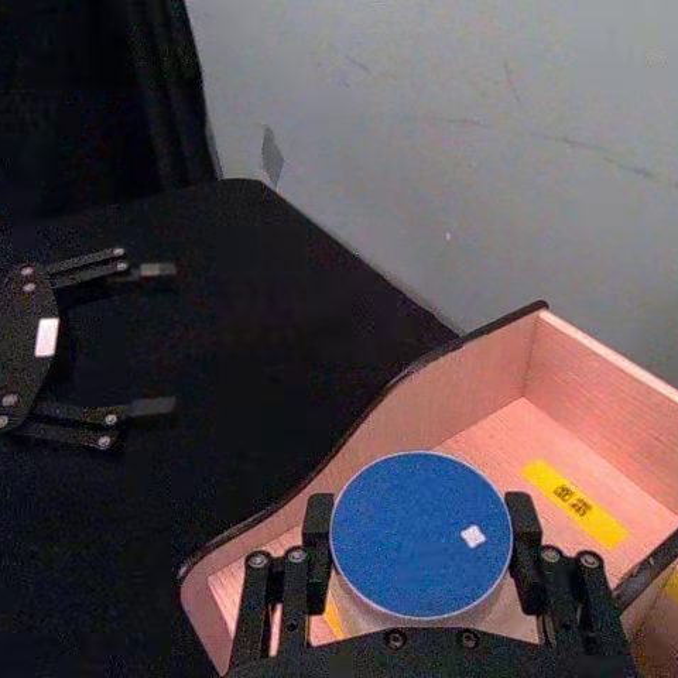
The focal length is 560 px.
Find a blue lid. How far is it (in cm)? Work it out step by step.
Position in the image: (418, 534)
Opposite edges: (331, 536), (512, 536)
Span in the image = 512 - 331 = 181 px
True span: about 4.6 cm
Distance from the camera = focal length * true span / span in the image = 560 * 4.6 / 181 = 14.2 cm
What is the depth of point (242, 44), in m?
0.632
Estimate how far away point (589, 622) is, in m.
0.120
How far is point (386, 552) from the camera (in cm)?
13.7
